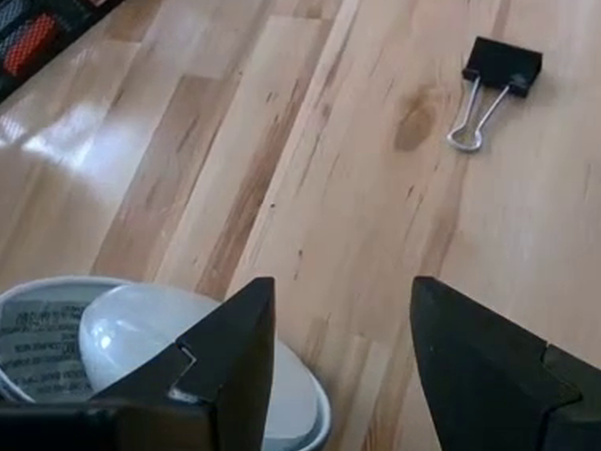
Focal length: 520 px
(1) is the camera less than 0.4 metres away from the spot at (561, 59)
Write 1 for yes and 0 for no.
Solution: 1
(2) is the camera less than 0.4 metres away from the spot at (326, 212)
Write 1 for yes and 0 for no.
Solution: 1
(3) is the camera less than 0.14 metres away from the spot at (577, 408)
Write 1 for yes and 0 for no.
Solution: 1
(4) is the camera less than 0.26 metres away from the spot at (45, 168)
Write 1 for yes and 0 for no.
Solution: 0
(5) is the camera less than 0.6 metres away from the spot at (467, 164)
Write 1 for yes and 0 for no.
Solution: 1
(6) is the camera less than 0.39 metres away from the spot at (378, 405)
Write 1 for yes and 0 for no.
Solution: 1
